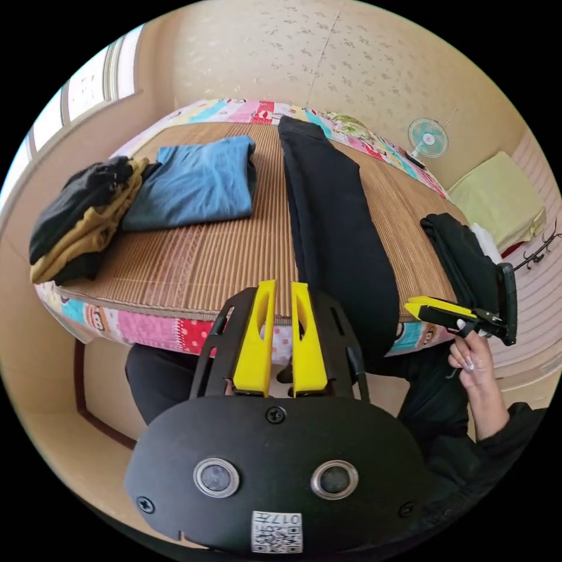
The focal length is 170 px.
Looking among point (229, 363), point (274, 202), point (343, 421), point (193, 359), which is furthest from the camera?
point (274, 202)

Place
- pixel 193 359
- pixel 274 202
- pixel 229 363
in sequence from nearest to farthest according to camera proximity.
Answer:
pixel 229 363
pixel 193 359
pixel 274 202

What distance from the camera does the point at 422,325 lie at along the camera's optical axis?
11.93 inches

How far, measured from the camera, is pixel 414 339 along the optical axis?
0.995 feet

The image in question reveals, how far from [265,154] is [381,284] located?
1.685 feet

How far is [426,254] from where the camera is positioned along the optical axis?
0.404 m

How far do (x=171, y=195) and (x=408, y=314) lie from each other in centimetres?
58.5

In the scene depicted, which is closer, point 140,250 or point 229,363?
point 229,363

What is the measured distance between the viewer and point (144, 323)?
0.697 feet

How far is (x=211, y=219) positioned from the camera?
0.958ft

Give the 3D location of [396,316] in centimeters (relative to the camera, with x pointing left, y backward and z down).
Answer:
(-20.5, -25.6, 5.3)

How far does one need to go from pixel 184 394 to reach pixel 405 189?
103.4 cm

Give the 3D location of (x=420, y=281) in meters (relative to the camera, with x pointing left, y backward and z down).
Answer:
(-0.365, -0.352, -0.015)

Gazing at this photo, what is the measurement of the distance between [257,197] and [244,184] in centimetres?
6.4

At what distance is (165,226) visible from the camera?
0.910 feet

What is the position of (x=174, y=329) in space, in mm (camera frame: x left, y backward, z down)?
(169, -221, 66)

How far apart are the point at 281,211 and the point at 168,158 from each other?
1.336 feet

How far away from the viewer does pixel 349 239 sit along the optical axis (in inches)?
11.61

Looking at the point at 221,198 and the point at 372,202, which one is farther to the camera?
the point at 372,202

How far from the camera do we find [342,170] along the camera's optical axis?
388 mm

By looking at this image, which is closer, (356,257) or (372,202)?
(356,257)

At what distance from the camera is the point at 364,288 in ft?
0.861

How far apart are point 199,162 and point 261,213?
0.834 ft
